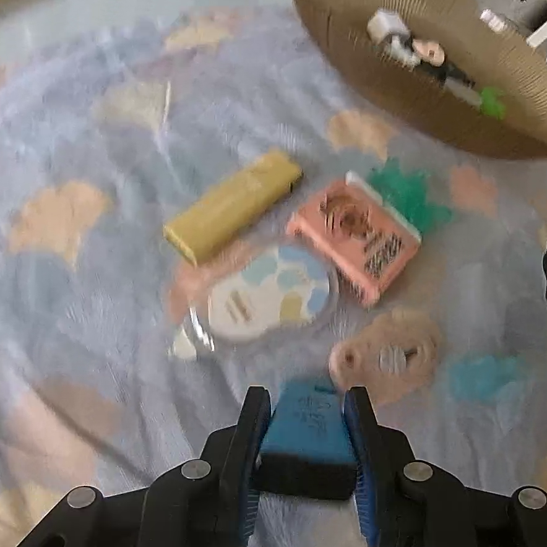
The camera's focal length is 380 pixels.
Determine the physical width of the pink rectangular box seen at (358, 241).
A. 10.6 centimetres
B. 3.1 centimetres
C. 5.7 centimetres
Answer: C. 5.7 centimetres
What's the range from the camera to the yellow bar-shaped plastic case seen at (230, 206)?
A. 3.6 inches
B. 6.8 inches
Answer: B. 6.8 inches
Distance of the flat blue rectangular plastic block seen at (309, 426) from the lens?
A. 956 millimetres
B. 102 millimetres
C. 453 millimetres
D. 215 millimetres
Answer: B. 102 millimetres
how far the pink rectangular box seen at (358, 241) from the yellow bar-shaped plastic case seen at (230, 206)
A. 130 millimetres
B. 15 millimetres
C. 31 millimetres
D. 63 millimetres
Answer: D. 63 millimetres
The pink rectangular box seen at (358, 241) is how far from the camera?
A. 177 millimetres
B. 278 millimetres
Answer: A. 177 millimetres
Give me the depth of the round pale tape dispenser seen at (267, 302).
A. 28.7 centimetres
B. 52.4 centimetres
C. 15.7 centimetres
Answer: C. 15.7 centimetres
